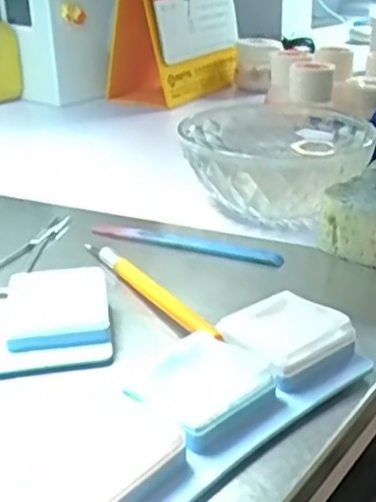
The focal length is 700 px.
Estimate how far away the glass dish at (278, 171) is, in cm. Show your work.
Edge pixels: (177, 129), (375, 142)
True size: about 12.7 cm
Size in the image = sqrt((375 - 177)^2 + (142 - 129)^2) = 198 px
Depth = focal length * true size / size in the image = 700 * 12.7 / 198 = 44.9 cm
